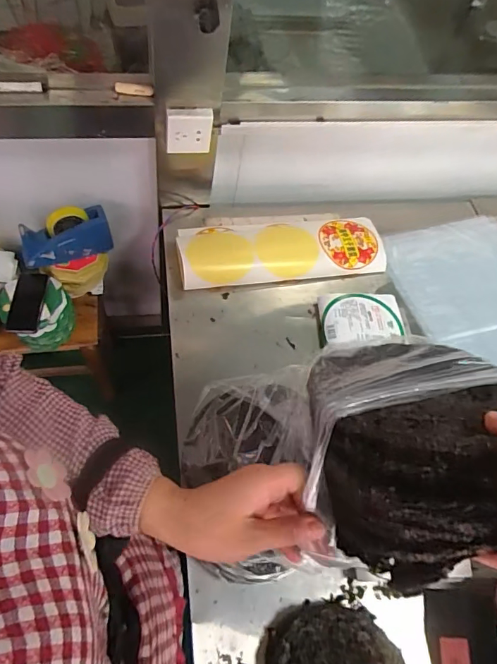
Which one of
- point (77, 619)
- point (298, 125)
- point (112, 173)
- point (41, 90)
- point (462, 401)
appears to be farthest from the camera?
point (112, 173)

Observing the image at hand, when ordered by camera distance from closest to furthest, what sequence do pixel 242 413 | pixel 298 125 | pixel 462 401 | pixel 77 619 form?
1. pixel 77 619
2. pixel 462 401
3. pixel 242 413
4. pixel 298 125

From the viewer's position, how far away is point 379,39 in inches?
59.89

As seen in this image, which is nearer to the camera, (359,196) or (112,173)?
(112,173)

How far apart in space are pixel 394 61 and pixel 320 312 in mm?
1126

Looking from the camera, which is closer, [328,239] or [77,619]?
[77,619]

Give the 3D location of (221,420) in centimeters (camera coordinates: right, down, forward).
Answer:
(-3.6, 10.9, 55.9)

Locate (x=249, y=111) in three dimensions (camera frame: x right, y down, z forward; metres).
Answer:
(0.001, -0.428, 0.832)

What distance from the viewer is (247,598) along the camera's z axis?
70.1cm

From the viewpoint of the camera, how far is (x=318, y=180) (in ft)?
3.462

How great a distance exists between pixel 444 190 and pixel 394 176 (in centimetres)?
16.1

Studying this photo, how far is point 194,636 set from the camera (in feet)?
2.188

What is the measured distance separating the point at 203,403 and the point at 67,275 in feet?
2.059

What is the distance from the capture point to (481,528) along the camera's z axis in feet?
1.060

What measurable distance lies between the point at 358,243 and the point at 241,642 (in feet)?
2.498

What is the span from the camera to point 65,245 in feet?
3.247

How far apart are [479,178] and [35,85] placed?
1.040 meters

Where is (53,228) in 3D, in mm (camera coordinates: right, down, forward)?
(-449, -238, 967)

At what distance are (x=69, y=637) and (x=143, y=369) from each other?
4.376ft

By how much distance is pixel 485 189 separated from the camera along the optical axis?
1185 mm

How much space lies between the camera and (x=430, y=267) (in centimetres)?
104.1

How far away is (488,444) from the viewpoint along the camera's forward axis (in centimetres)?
32.0

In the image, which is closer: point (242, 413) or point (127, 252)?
point (242, 413)
